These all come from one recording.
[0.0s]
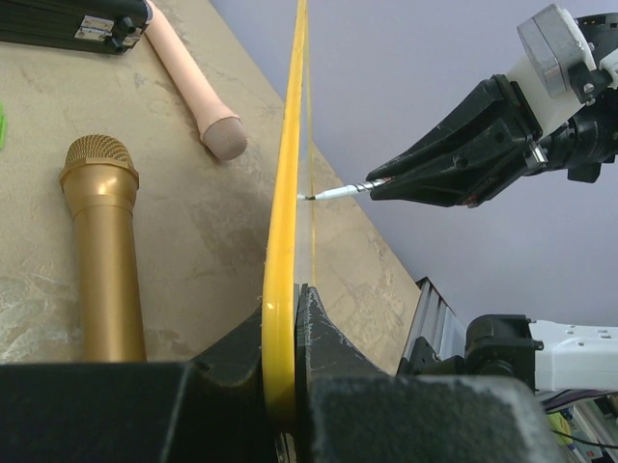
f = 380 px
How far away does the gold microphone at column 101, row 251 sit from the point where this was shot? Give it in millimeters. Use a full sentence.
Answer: The estimated depth of the gold microphone at column 101, row 251 from the camera is 231 millimeters.
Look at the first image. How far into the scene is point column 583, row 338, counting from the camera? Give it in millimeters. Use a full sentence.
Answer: The distance between the camera and point column 583, row 338 comes out to 380 millimeters.
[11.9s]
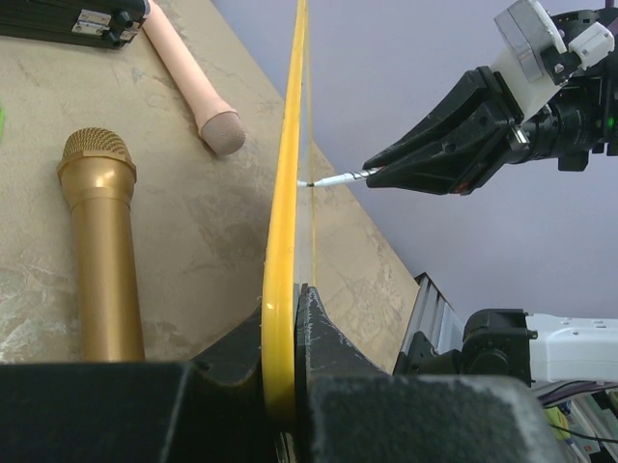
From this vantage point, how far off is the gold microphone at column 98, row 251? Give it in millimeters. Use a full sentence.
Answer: The estimated depth of the gold microphone at column 98, row 251 from the camera is 229 millimeters.
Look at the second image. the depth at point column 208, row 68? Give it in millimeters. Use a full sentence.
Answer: The z-distance from the camera to point column 208, row 68 is 536 millimeters.
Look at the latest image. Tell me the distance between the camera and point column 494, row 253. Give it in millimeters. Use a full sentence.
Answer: The camera sees point column 494, row 253 at a depth of 682 millimeters.
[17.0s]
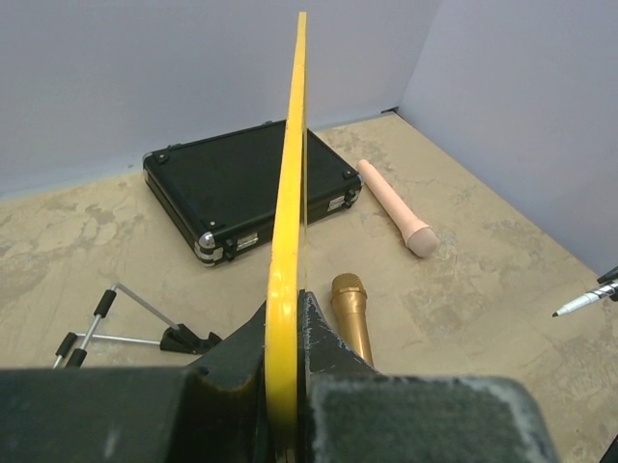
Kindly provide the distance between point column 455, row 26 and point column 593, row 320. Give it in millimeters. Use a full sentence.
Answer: In the real scene, point column 455, row 26 and point column 593, row 320 are separated by 637 millimeters, point to point.
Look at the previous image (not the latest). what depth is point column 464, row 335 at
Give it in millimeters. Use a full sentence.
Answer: Measured from the camera, point column 464, row 335 is 434 millimeters away.
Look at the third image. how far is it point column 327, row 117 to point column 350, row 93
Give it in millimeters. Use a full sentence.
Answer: Measured point to point, point column 327, row 117 and point column 350, row 93 are 71 millimeters apart.
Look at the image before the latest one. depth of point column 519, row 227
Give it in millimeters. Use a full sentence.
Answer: Measured from the camera, point column 519, row 227 is 653 millimeters away.
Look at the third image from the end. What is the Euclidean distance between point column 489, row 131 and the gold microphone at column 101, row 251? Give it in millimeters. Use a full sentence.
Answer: Point column 489, row 131 and the gold microphone at column 101, row 251 sit about 277 millimeters from each other.
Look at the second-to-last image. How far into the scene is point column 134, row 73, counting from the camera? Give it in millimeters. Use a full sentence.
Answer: The distance between the camera and point column 134, row 73 comes out to 401 millimeters.
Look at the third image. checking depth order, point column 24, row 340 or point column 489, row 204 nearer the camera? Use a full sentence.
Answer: Of point column 24, row 340 and point column 489, row 204, the one in front from the camera's view is point column 24, row 340.
